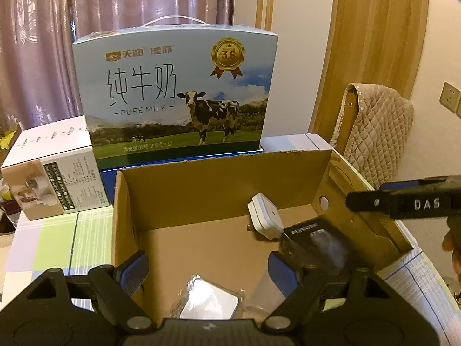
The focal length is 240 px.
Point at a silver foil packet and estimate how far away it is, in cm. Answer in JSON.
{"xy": [209, 301], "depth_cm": 25.6}
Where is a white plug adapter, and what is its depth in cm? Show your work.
Location: (263, 215)
Edges: (257, 193), (273, 240)
Size in the image = √((273 - 257)² + (240 - 193)²) = 50 px
Actual size ≈ 7.7 cm
Depth = focal length × actual size / size in the image = 240 × 7.7 / 50 = 37.0 cm
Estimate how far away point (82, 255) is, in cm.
32.8
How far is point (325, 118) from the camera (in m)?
0.612
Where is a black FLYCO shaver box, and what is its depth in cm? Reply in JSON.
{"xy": [314, 247], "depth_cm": 30.0}
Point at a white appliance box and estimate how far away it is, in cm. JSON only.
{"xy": [54, 174], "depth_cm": 31.9}
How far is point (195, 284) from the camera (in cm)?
27.1
